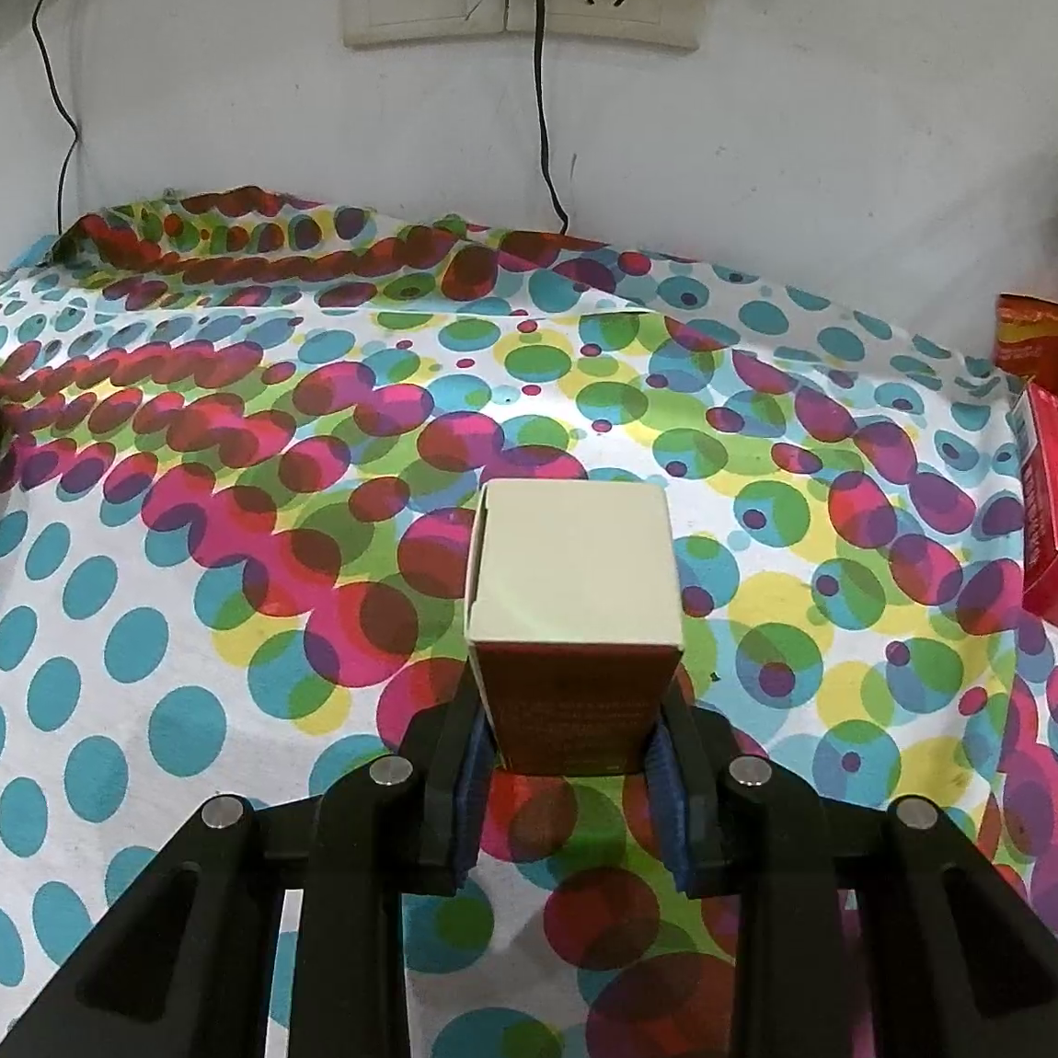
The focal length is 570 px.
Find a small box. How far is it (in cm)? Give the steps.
Position in the image: (574, 603)
Endpoints: (465, 628), (683, 628)
Size in the image = 683 - 465 = 218 px
True size ≈ 2.8 cm
Depth = focal length · true size / size in the image = 570 · 2.8 / 218 = 7.3 cm
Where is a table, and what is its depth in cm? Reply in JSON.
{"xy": [109, 677], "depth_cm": 11.6}
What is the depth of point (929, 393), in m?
0.211
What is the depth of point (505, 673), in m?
0.076
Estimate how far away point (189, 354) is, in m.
0.208
